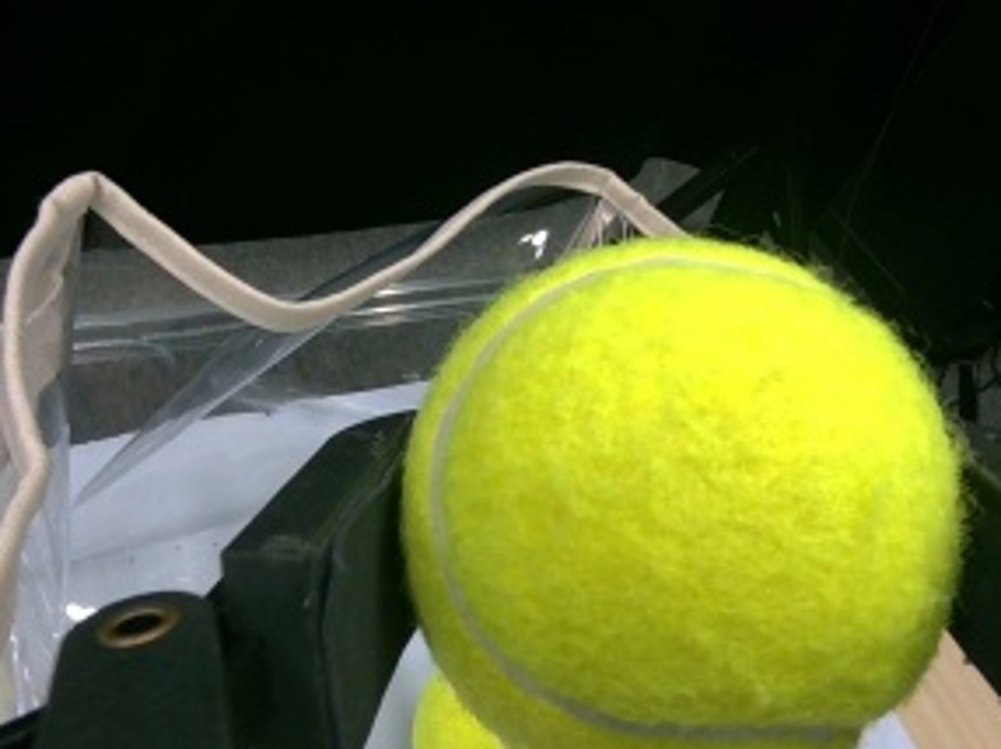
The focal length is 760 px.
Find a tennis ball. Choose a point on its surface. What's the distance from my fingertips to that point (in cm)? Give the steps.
Where the fingertips would meet: at (664, 463), depth ~ 11.2 cm
Tennis ball: at (684, 453), depth ~ 7.0 cm
Forward = object depth - fingertip depth = 7.0 - 11.2 = -4.2 cm
Right of the fingertips ~ -0.2 cm
Down from the fingertips ~ -0.3 cm
Straight-line distance = sqrt(forward**2 + right**2 + down**2) = sqrt((-4.2)**2 + (-0.2)**2 + (-0.3)**2) = 4.2 cm
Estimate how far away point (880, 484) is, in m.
0.073
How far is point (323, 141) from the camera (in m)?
1.099
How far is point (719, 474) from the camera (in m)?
0.069
